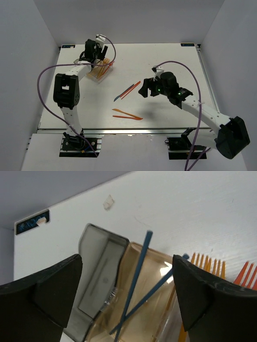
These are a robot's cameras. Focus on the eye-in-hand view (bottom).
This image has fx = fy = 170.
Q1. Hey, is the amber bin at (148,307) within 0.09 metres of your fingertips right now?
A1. nope

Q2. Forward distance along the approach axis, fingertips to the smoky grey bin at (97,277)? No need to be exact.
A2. 6 centimetres

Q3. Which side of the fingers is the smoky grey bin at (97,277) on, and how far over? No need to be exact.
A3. left by 6 centimetres

